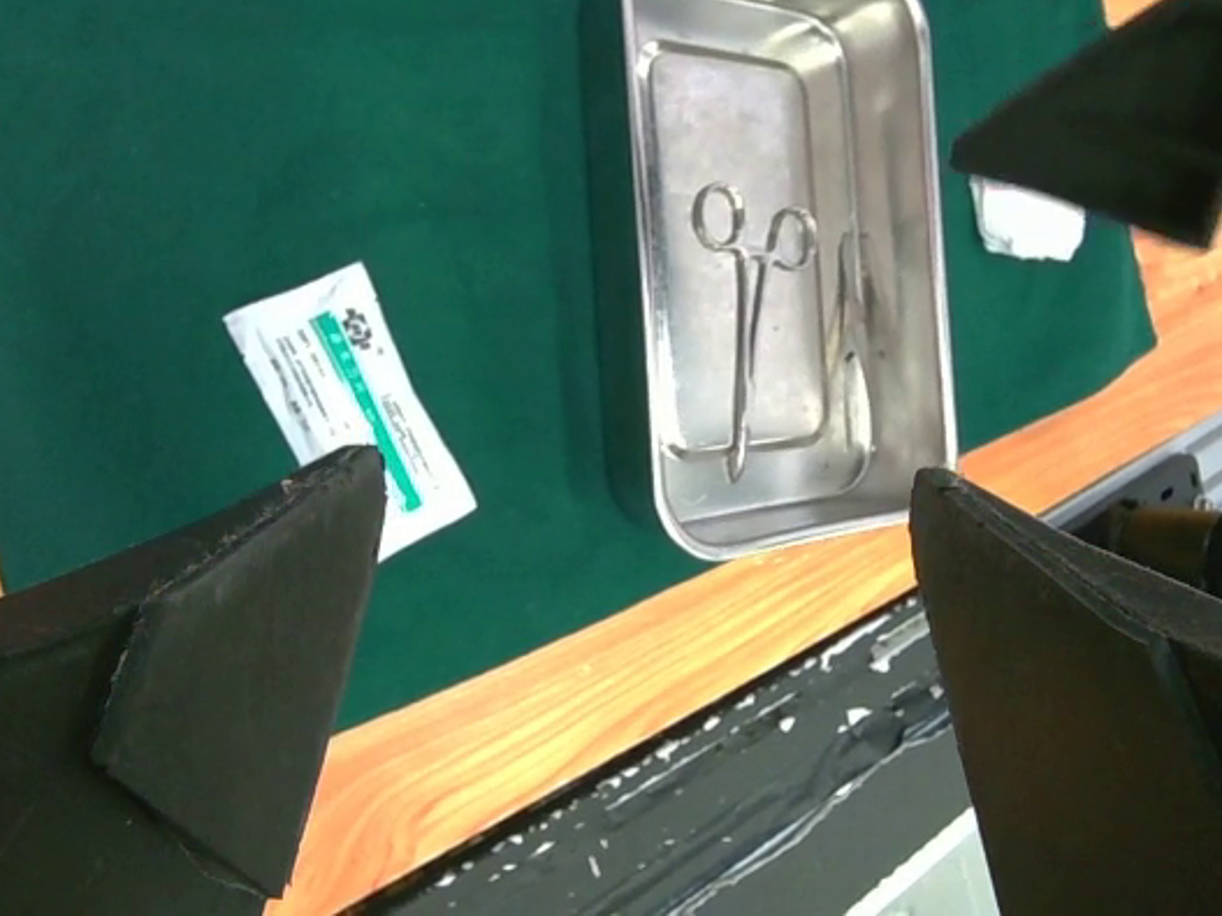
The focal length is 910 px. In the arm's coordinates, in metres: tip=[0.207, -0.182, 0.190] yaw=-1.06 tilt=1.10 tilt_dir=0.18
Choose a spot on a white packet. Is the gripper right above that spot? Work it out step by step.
White packet: pixel (316, 346)
Spot straight below the gripper: (354, 473)
Gap right in the image ~ -0.016 m
Gap up in the image ~ 0.040 m
Image right, in the arm's axes = (cos(yaw), sin(yaw)) = (cos(-1.06), sin(-1.06)) = (0.489, -0.872)
Image up, in the arm's axes = (-sin(yaw), cos(yaw)) = (0.872, 0.489)
Move = gap right * image right + gap up * image up = -0.016 * (0.489, -0.872) + 0.040 * (0.872, 0.489) = (0.027, 0.034) m
Goal = tip + move = (0.207, -0.182) + (0.027, 0.034) = (0.234, -0.148) m
Length of the move = sqrt(0.027**2 + 0.034**2) = 0.043 m
Lined up (within 0.02 m)? 0.043 >= 0.02, so no
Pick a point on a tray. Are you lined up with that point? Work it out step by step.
Tray: pixel (780, 56)
Spot straight below the gripper: (354, 473)
Gap right in the image ~ 0.175 m
Gap up in the image ~ 0.192 m
Image right, in the arm's axes = (cos(yaw), sin(yaw)) = (cos(-1.06), sin(-1.06)) = (0.489, -0.872)
Image up, in the arm's axes = (-sin(yaw), cos(yaw)) = (0.872, 0.489)
Move = gap right * image right + gap up * image up = 0.175 * (0.489, -0.872) + 0.192 * (0.872, 0.489) = (0.253, -0.059) m
Goal = tip + move = (0.207, -0.182) + (0.253, -0.059) = (0.460, -0.241) m
Length of the move = sqrt(0.253**2 + (-0.059)**2) = 0.260 m
Lined up (within 0.02 m)? 0.260 >= 0.02, so no
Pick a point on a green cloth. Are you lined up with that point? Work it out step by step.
Green cloth: pixel (202, 68)
Spot straight below the gripper: (354, 473)
Gap right in the image ~ -0.056 m
Gap up in the image ~ 0.122 m
Image right, in the arm's axes = (cos(yaw), sin(yaw)) = (cos(-1.06), sin(-1.06)) = (0.489, -0.872)
Image up, in the arm's axes = (-sin(yaw), cos(yaw)) = (0.872, 0.489)
Move = gap right * image right + gap up * image up = -0.056 * (0.489, -0.872) + 0.122 * (0.872, 0.489) = (0.079, 0.108) m
Goal = tip + move = (0.207, -0.182) + (0.079, 0.108) = (0.286, -0.074) m
Length of the move = sqrt(0.079**2 + 0.108**2) = 0.134 m
Lined up (within 0.02 m)? 0.134 >= 0.02, so no
